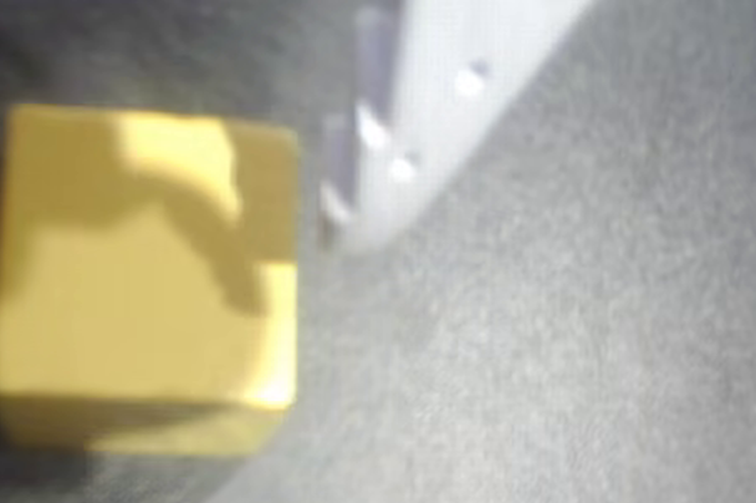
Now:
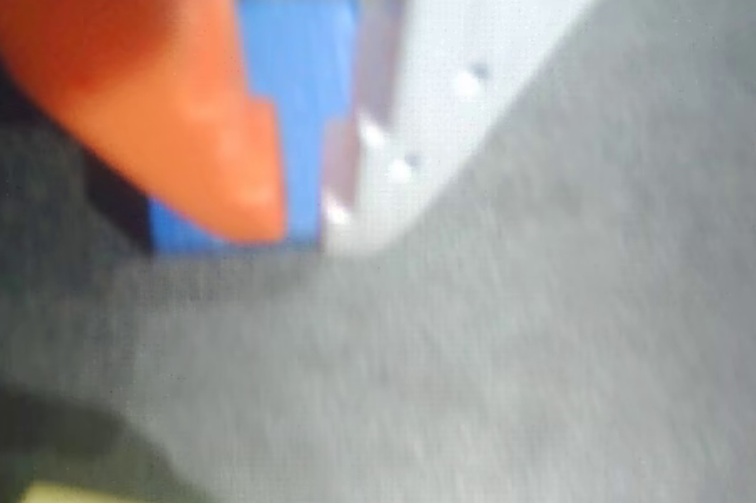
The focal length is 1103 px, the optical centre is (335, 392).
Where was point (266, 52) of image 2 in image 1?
out of view
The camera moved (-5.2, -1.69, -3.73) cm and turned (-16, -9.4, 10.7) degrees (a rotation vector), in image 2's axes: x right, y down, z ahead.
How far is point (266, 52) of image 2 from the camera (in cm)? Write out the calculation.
Match in image 1: out of view, so can't triangulate
Depth ≈ 9.1 cm
